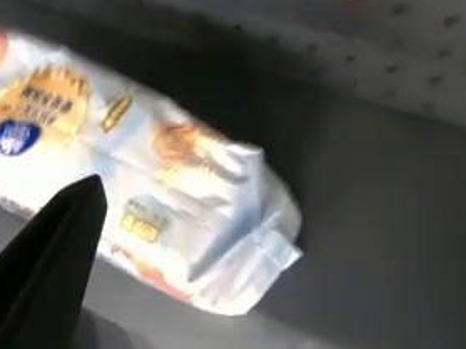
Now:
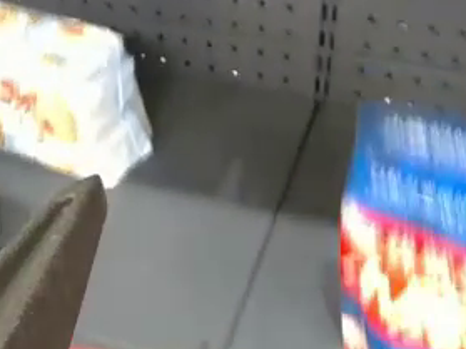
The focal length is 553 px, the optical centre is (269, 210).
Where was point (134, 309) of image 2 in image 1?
out of view
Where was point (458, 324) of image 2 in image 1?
out of view
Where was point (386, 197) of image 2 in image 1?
out of view
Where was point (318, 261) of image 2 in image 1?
out of view
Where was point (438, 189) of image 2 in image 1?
out of view
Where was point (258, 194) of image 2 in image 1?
out of view
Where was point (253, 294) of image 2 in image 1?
out of view
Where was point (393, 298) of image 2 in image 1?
out of view
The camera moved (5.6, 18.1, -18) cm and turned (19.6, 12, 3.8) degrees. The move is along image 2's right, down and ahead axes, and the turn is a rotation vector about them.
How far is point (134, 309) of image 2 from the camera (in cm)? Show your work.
Match in image 1: out of view, so can't triangulate
Estimated depth ≈ 36.1 cm
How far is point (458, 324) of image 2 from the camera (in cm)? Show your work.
Match in image 1: out of view, so can't triangulate
Estimated depth ≈ 23.9 cm
